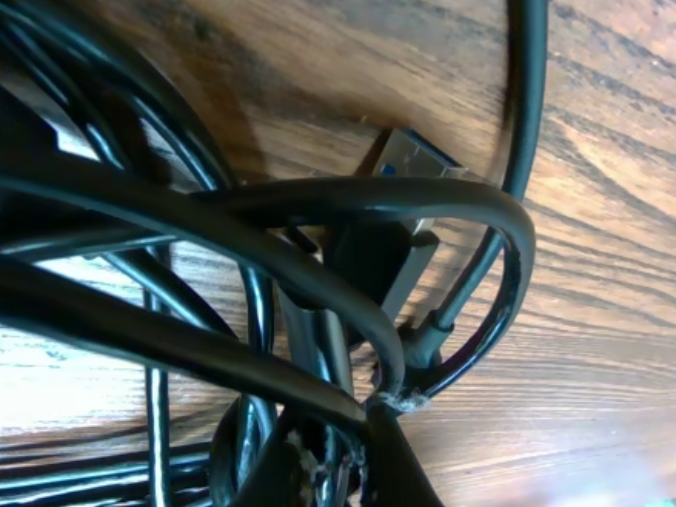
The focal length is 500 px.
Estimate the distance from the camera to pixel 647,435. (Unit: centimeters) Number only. 31.4
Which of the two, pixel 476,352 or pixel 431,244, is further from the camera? pixel 476,352
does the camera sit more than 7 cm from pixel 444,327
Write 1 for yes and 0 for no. 1
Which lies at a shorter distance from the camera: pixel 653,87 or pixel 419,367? pixel 653,87
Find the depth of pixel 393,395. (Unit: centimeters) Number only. 11.1
